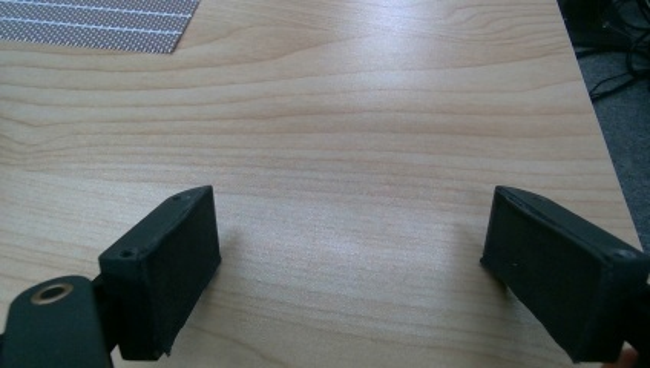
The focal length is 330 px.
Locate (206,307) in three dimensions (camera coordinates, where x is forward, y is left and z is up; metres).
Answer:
(0.095, 0.034, -0.035)

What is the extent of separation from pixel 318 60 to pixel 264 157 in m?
0.052

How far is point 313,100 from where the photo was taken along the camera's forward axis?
0.429 feet

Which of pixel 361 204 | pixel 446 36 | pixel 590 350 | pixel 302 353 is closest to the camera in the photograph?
pixel 590 350

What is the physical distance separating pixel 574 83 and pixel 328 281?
127 mm

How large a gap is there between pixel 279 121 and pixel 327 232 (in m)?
0.047

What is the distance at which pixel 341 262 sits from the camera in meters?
0.101

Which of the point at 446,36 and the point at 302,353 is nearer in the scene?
the point at 302,353

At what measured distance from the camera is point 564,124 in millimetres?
124

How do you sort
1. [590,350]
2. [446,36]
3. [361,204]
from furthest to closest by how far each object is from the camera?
1. [446,36]
2. [361,204]
3. [590,350]

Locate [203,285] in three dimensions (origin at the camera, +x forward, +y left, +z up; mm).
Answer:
(85, 31, -26)

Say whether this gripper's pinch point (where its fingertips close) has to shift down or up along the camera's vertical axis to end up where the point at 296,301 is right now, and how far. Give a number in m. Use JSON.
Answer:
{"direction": "down", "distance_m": 0.027}

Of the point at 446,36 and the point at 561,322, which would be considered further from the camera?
the point at 446,36

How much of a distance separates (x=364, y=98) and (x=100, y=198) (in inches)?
3.95

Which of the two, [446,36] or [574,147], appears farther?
[446,36]

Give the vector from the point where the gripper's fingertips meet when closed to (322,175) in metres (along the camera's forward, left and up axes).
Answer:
(0.002, 0.009, 0.009)

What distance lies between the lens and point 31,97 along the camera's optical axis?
132 mm

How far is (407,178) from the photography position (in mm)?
114

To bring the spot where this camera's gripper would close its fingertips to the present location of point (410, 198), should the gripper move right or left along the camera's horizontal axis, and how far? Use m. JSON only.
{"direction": "right", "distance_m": 0.020}

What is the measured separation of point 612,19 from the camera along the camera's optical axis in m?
1.228

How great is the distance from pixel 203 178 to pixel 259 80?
0.158 ft

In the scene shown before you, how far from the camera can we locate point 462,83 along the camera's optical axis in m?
0.134

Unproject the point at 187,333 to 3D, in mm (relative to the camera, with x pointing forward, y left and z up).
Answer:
(91, 38, -41)

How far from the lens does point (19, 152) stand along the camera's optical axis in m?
0.120

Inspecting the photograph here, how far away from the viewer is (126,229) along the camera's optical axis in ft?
0.346

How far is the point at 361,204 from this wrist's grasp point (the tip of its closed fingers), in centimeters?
0.4
